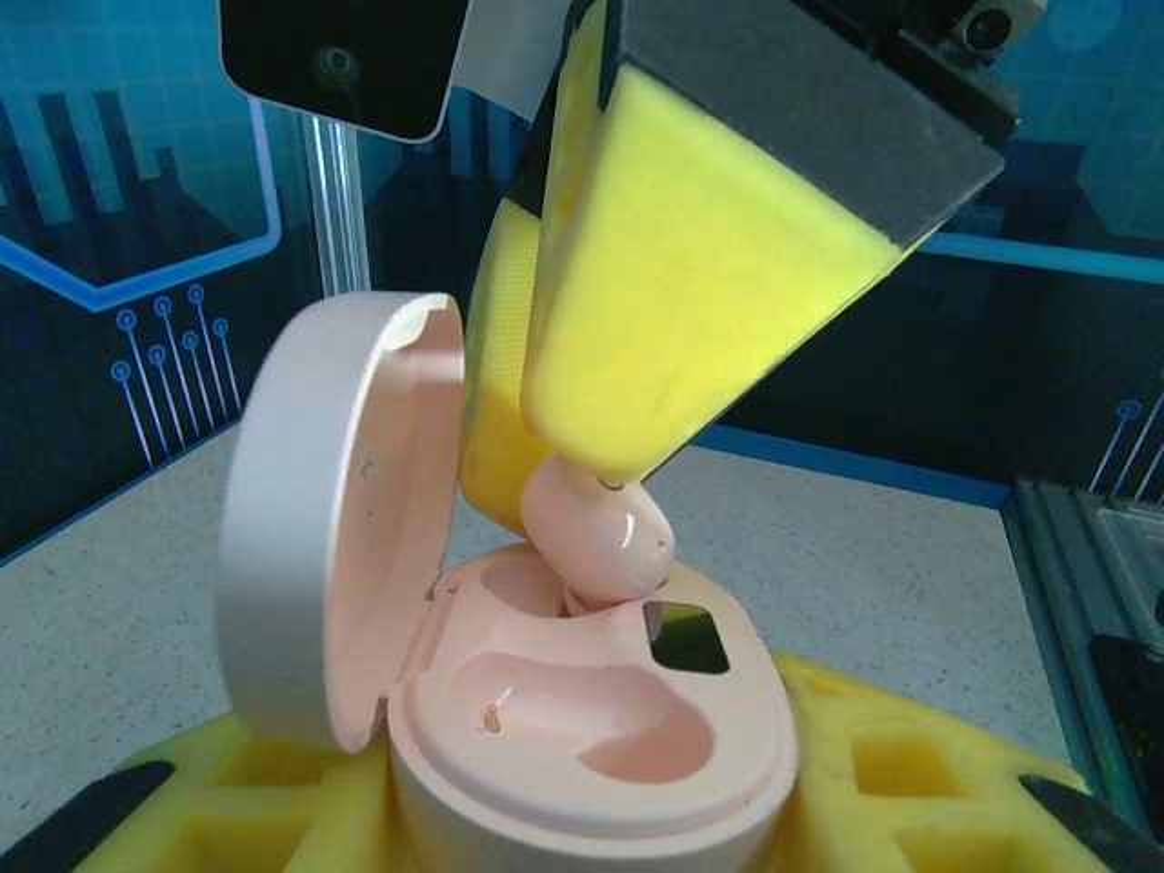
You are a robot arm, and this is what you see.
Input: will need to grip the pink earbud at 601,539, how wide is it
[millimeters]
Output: 20 millimeters.
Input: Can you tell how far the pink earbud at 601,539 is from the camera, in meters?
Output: 0.082 meters.
